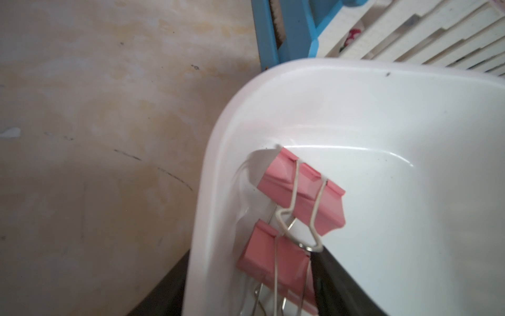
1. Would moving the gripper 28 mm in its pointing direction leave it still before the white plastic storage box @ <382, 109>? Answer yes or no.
yes
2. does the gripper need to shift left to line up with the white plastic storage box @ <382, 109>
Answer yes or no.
no
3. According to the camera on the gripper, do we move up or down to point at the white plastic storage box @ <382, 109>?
up
